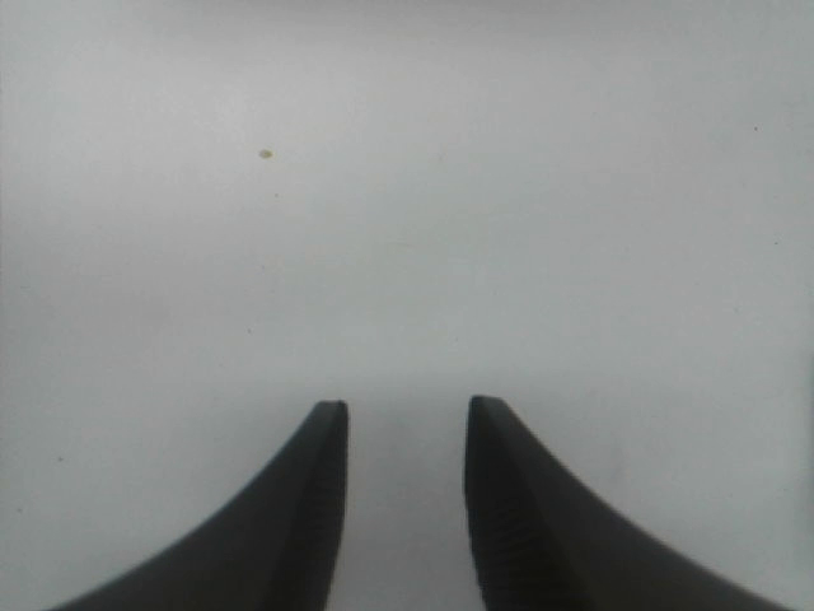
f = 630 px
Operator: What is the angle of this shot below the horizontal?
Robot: about 80°
